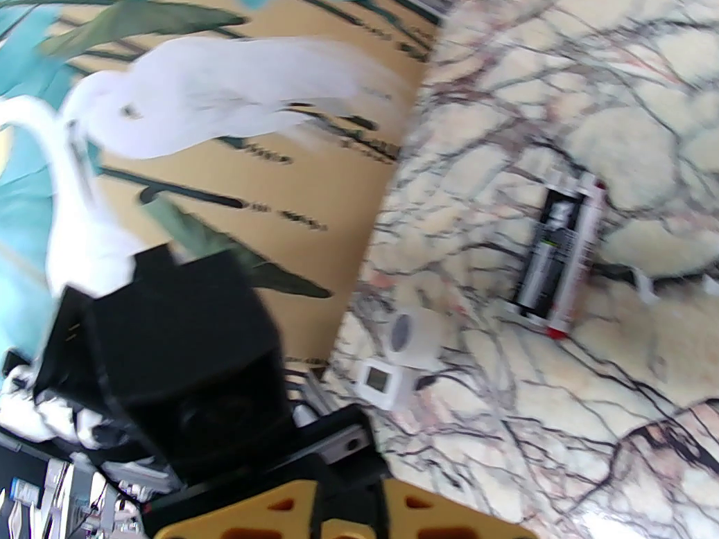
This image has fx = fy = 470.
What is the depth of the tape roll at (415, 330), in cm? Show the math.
True size ≈ 6.6 cm
Edges: (409, 366), (418, 306)
Apparent size = √((418 - 409)² + (366 - 306)²) = 61 px
Distance = focal length · true size / apparent size = 470 · 6.6 / 61 = 50.9 cm
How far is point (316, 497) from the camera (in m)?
0.078
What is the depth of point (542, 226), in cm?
37.3
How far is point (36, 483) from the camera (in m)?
0.670
